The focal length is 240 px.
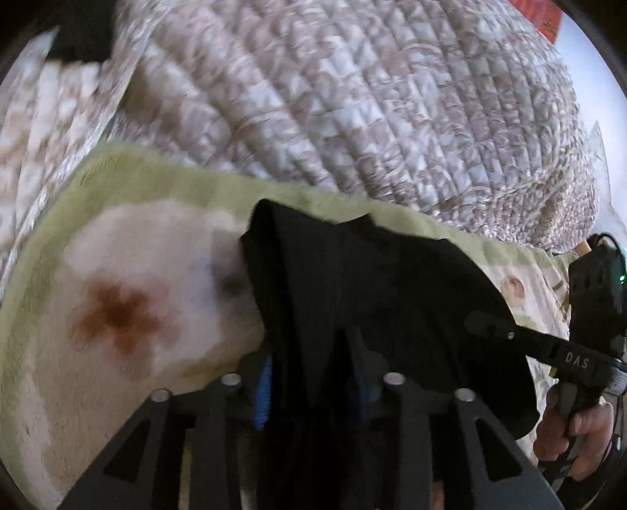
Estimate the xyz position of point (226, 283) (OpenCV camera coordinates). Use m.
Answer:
(-0.054, 0.009, 0.152)

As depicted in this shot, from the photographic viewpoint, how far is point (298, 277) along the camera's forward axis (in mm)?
129

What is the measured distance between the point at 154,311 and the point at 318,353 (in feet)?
0.314

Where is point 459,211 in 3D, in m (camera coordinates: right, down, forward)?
(0.254, -0.099, 0.344)

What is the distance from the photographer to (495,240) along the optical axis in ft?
1.193

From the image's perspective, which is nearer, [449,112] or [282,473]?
[282,473]

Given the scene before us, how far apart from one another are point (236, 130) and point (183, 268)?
6.46 inches

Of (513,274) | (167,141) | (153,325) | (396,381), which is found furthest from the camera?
(513,274)

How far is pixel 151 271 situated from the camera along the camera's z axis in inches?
5.12

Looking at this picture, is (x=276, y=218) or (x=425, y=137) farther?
(x=425, y=137)

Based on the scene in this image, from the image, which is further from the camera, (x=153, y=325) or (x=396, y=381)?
(x=153, y=325)

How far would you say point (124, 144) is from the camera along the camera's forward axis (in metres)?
0.163

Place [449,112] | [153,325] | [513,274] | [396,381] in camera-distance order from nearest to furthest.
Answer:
[396,381] → [153,325] → [449,112] → [513,274]

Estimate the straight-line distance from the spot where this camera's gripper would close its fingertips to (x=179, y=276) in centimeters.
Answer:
8.9

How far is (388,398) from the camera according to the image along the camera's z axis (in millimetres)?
70

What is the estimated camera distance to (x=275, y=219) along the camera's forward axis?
0.149 metres

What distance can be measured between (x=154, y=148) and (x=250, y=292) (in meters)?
0.199

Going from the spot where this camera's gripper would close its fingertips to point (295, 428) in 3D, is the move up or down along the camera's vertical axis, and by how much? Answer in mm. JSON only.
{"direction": "down", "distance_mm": 35}

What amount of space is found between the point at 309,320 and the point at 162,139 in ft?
0.829

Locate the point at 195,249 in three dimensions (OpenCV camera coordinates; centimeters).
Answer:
(-8.0, -1.4, 15.6)

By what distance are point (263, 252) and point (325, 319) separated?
5.5 centimetres

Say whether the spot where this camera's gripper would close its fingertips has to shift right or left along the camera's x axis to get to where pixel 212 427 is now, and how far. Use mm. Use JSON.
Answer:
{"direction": "left", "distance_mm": 27}

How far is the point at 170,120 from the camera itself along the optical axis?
0.189 meters

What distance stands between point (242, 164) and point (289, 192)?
6.8 cm

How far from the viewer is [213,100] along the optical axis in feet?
0.609

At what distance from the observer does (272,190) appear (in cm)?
23.4

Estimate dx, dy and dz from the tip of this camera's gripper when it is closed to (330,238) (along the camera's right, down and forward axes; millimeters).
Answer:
(14, -56, 30)
